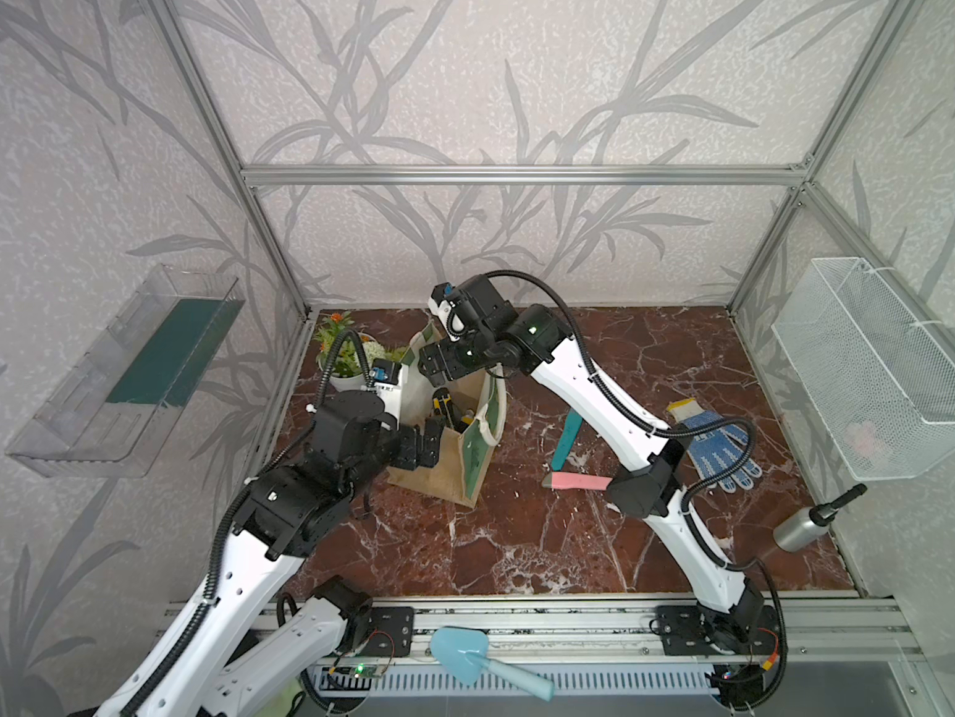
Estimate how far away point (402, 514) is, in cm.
87.7
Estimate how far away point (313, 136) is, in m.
0.921
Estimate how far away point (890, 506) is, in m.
0.787
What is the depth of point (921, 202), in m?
0.732
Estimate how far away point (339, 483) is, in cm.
48.5
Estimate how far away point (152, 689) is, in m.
0.379
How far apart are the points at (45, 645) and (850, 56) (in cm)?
151.3
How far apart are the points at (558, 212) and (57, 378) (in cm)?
92.6
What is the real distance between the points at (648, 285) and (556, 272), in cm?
26.2
